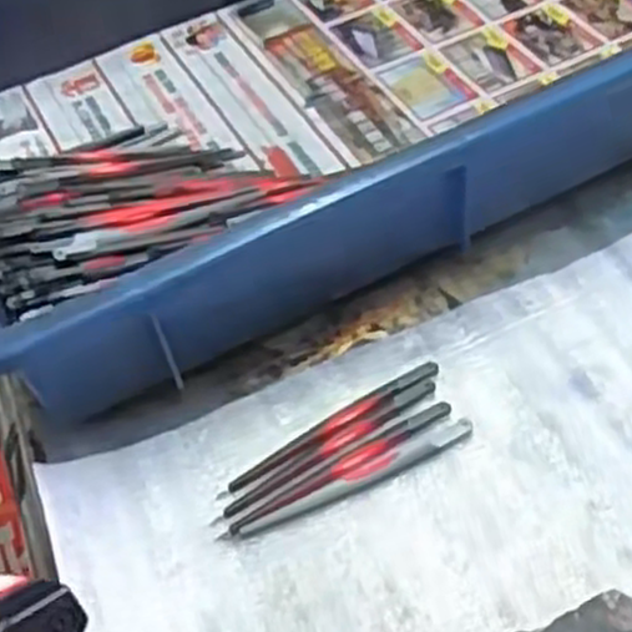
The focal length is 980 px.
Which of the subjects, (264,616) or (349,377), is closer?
(264,616)

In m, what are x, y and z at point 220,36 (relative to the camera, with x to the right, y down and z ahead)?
(-0.059, -0.173, 0.623)

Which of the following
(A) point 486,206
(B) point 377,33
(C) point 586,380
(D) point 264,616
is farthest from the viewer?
(B) point 377,33

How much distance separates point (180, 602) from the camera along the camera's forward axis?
0.372m

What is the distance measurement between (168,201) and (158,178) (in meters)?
0.021

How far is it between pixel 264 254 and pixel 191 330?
4.7 cm

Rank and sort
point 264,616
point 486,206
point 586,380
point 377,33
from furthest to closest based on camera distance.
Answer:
point 377,33 > point 486,206 > point 586,380 > point 264,616

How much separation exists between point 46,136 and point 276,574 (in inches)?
12.38

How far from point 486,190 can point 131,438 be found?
0.633 feet

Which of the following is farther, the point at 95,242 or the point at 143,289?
the point at 95,242

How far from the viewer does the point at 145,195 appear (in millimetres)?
469

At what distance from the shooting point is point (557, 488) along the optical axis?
38.1 centimetres

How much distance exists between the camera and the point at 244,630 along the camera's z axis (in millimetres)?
364

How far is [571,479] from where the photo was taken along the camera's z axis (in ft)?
1.250

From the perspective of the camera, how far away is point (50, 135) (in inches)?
22.54

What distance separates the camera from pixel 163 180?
1.584 ft

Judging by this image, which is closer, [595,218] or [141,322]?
[141,322]

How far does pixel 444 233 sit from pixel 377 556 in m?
0.160

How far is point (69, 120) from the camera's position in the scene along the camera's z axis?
58.3cm

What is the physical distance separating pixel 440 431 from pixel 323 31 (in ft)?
0.977

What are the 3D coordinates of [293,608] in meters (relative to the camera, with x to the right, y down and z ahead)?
(-0.008, 0.111, 0.368)

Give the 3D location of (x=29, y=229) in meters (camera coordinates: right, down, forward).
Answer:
(-0.129, -0.039, 0.458)

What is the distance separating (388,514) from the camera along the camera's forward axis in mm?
387
